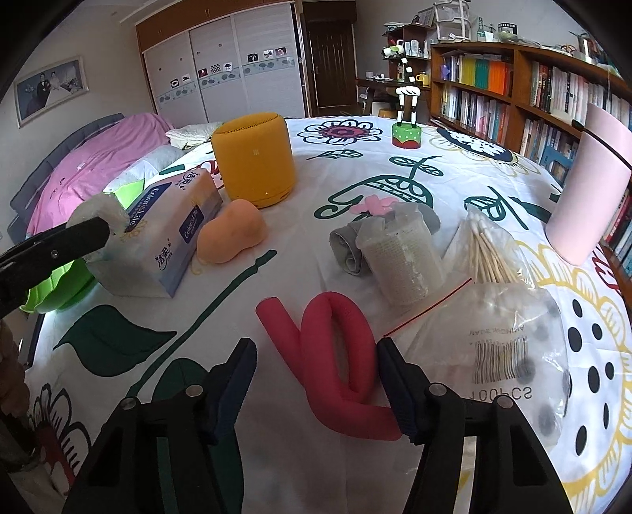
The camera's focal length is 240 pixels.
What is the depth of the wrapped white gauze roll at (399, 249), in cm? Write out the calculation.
Actual span ≈ 4.8 cm
Endpoints: (382, 215), (424, 299)
Span in the image = √((424 - 382)² + (299 - 215)²) = 94 px
Depth = focal length × actual span / span in the image = 240 × 4.8 / 94 = 12.3 cm
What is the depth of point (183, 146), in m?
1.706
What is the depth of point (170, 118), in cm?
259.1
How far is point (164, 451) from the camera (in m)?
0.086
